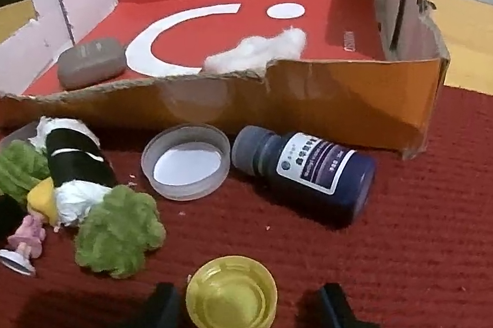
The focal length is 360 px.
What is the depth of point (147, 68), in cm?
23.1
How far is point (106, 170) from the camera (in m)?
0.154
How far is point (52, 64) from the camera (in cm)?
25.9
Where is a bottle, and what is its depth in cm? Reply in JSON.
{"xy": [322, 177], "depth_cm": 13.3}
